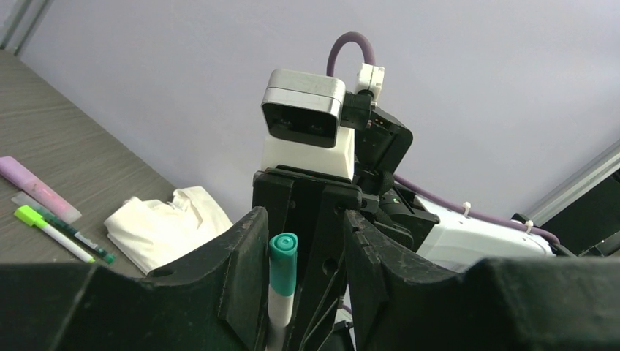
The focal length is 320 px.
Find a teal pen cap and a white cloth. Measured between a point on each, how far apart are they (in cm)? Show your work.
Teal pen cap: at (283, 243), depth ≈ 13.3 cm
White cloth: at (158, 230), depth ≈ 48.5 cm
Gap across the image ≈ 22.9 cm
Depth gap = 48.5 - 13.3 = 35.2 cm
Distance = sqrt(gap across the image^2 + depth gap^2) = sqrt(22.9^2 + 35.2^2) = 42.0 cm
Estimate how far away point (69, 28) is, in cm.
59.3
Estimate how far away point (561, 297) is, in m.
0.032
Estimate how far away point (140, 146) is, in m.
0.655
